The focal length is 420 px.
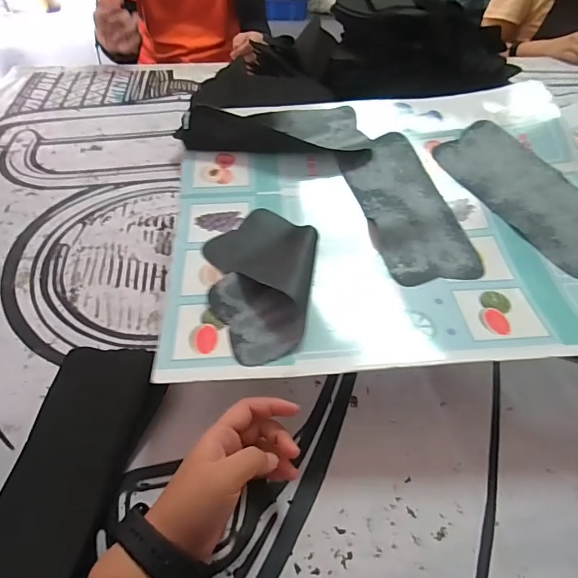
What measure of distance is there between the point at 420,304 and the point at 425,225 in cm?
10.7

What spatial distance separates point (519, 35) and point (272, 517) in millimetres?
1556

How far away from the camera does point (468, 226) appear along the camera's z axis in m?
0.464

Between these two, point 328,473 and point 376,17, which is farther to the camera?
point 376,17

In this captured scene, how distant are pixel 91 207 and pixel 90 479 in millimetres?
417

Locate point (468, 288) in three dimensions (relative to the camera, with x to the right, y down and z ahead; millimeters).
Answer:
(176, -1, 413)

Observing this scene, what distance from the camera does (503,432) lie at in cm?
40.9

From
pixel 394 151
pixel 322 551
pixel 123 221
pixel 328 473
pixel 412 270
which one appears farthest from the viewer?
pixel 123 221

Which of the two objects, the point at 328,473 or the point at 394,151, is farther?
the point at 394,151

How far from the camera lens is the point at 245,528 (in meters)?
0.344

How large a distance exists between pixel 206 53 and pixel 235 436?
4.356ft

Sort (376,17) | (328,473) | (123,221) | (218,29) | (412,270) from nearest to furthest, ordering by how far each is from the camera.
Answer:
(328,473), (412,270), (123,221), (376,17), (218,29)

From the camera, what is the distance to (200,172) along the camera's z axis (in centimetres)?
51.0

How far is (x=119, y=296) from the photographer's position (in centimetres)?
50.7

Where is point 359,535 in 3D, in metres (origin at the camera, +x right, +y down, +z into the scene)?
(0.057, 0.200, 0.343)

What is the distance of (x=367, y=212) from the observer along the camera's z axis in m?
0.481

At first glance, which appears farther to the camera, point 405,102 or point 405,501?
point 405,102

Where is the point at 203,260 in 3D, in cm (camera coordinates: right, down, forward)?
(-8.7, -2.9, 43.1)

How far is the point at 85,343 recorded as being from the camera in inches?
17.97

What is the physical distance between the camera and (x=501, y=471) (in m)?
0.383

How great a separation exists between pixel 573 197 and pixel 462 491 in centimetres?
33.9

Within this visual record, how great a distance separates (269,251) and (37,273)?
0.308m

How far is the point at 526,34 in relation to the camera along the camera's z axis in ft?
4.264
